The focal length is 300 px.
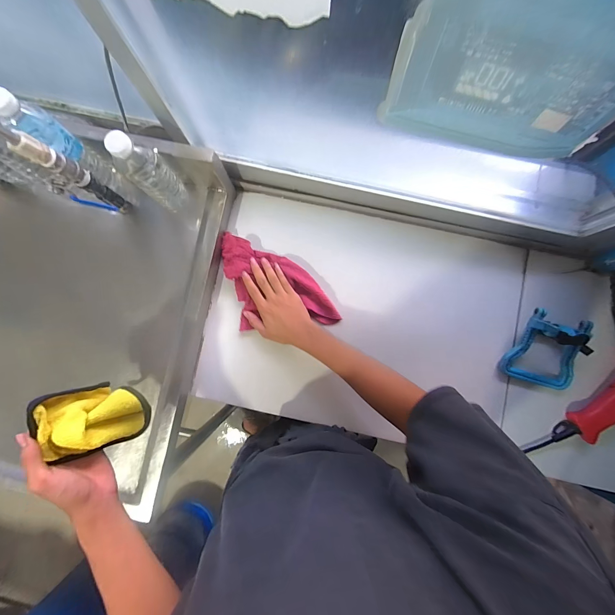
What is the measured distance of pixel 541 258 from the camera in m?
0.67

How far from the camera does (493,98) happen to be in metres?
0.32

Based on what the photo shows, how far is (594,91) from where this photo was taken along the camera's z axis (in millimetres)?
283

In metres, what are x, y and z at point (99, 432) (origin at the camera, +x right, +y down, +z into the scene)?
(-0.278, 0.167, 0.401)

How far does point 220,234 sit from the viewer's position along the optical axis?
0.60 meters

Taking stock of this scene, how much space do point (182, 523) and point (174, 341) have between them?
3.019 feet

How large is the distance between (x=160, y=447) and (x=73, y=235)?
449 mm

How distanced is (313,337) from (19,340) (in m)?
0.57

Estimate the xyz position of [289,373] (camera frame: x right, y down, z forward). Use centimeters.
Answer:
(-3.4, 12.7, 58.2)

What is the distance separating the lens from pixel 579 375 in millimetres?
674

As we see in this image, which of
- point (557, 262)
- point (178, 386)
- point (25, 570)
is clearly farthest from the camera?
point (25, 570)

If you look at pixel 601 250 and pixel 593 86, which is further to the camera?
pixel 601 250

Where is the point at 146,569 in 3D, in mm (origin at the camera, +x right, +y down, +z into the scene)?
(-202, 329, 379)

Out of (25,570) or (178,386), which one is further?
(25,570)

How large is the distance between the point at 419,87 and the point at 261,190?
369 mm

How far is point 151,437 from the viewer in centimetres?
53.3

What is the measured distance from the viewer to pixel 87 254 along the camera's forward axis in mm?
599

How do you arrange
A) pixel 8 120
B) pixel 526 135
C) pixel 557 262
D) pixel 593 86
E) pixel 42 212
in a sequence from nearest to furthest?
pixel 593 86, pixel 526 135, pixel 8 120, pixel 42 212, pixel 557 262

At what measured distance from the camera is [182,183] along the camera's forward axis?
57.5cm

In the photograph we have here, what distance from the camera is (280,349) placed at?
586 millimetres

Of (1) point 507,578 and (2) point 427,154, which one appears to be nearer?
(1) point 507,578

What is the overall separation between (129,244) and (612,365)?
3.397 ft

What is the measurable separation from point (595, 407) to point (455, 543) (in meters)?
0.72
